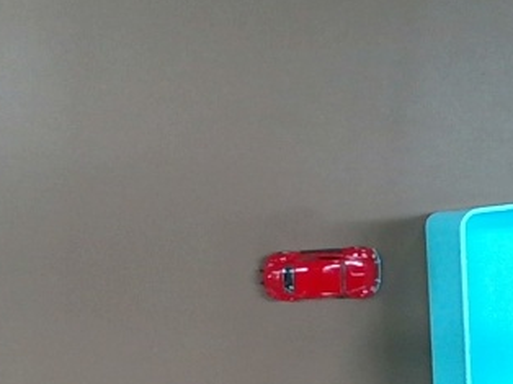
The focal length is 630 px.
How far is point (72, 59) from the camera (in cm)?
57.5
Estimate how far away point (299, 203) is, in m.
0.599
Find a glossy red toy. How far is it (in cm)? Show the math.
Pixel: (294, 276)
Endpoints: (262, 277), (379, 271)
Apparent size = √((379 − 262)² + (277 − 271)²) = 117 px
True size ≈ 11.0 cm
Depth = focal length × true size / apparent size = 630 × 11.0 / 117 = 59.2 cm
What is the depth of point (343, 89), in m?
0.582
